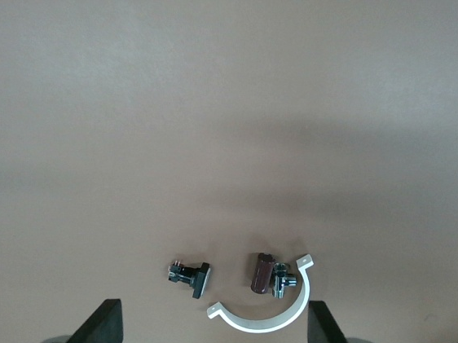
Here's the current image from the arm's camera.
[INFO] end effector tip to the white curved clamp distance: 42.5 cm
